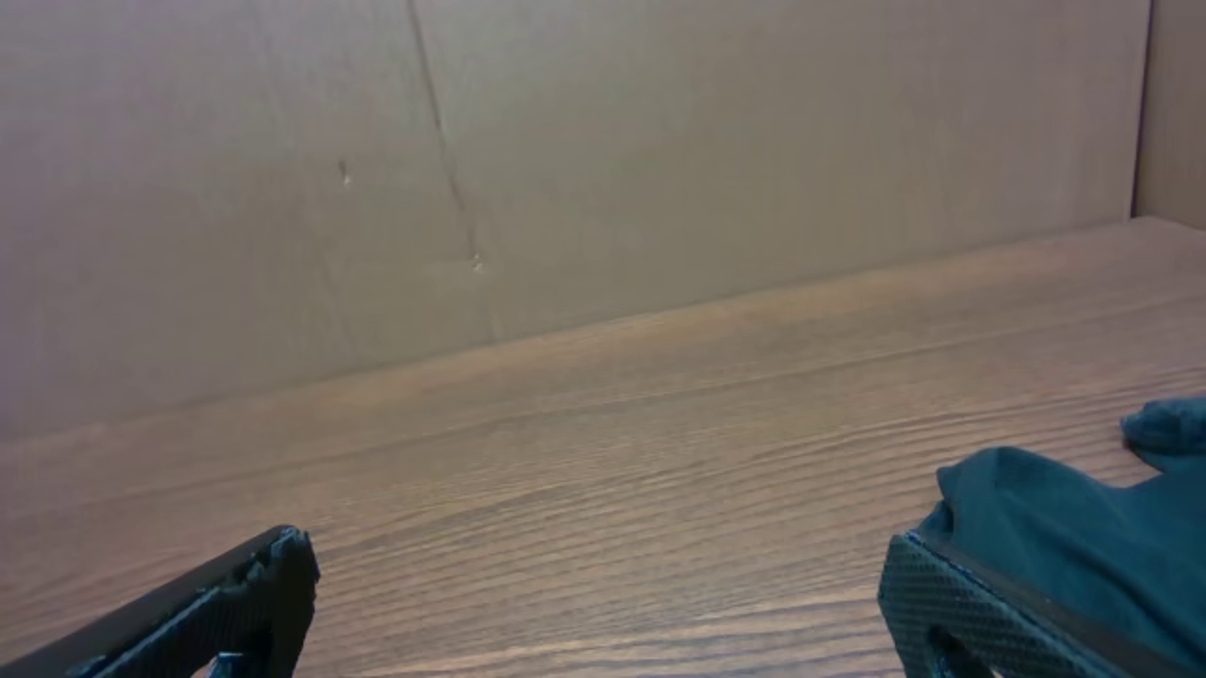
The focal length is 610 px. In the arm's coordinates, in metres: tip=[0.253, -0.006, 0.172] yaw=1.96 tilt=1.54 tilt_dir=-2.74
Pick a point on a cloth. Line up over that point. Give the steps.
Cloth: pixel (1099, 543)
Spot straight below the gripper: below the picture
Error right in the picture: about 0.185 m
Error up in the picture: about 0.124 m
Picture right, in the arm's axes = (cos(yaw), sin(yaw)) = (cos(1.96), sin(1.96)) = (-0.379, 0.925)
Picture up, in the arm's axes = (-sin(yaw), cos(yaw)) = (-0.925, -0.379)
Move = error right * picture right + error up * picture up = 0.185 * (-0.379, 0.925) + 0.124 * (-0.925, -0.379) = (-0.185, 0.124) m
Target = tip + move = (0.253, -0.006) + (-0.185, 0.124) = (0.068, 0.118) m
Length of the move = sqrt((-0.185)^2 + 0.124^2) = 0.223 m
Lined up already (within 0.02 m)? 0.223 >= 0.02, so no
